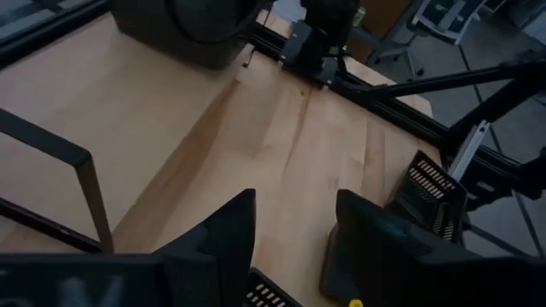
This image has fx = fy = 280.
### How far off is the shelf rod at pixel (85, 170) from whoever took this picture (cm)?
Around 14.7 cm

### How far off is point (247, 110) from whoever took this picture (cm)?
Around 46.6 cm

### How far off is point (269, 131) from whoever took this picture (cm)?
Around 45.8 cm

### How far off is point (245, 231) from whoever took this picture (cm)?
Around 8.3 cm

